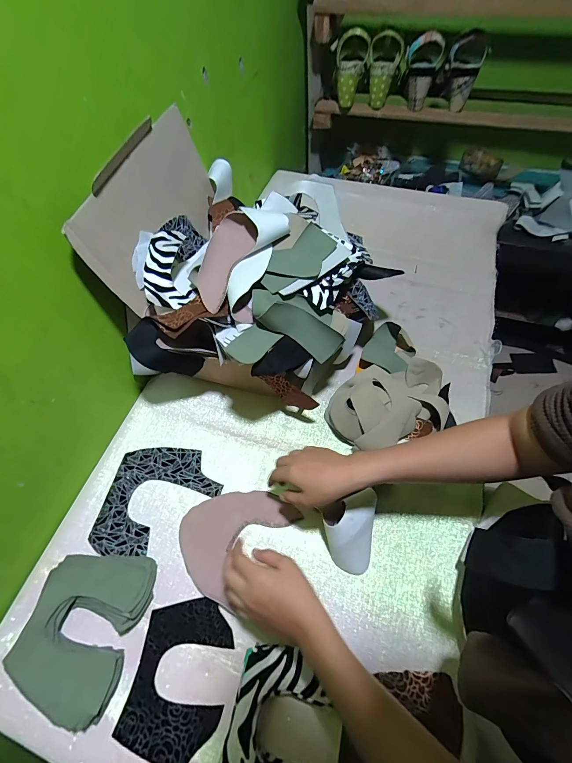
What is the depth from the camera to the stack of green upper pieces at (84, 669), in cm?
42.7
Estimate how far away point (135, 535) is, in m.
0.514
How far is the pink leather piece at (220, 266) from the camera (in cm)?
48.4
